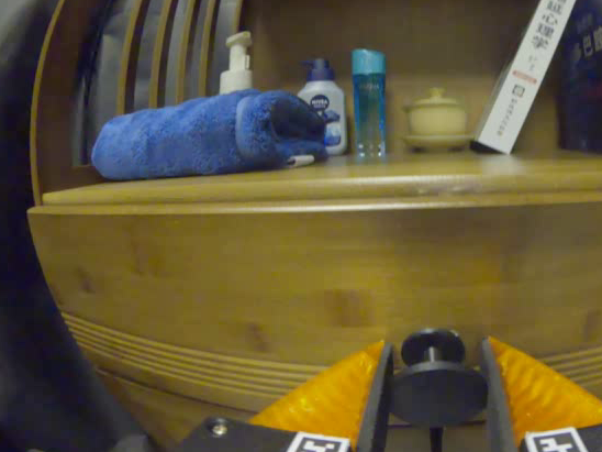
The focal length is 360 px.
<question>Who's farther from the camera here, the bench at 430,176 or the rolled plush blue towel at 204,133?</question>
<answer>The rolled plush blue towel.</answer>
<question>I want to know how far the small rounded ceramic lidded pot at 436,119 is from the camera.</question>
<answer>34.8 cm.</answer>
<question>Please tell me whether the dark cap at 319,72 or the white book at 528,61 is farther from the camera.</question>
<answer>The dark cap.</answer>
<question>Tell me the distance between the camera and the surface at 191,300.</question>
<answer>17.7 cm.</answer>
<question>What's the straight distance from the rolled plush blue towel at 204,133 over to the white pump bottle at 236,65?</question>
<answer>24.4 cm.</answer>
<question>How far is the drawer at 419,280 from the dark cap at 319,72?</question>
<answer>36.2 cm.</answer>
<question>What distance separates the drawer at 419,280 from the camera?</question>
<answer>13.9 cm.</answer>
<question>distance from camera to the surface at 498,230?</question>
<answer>12.4 cm.</answer>
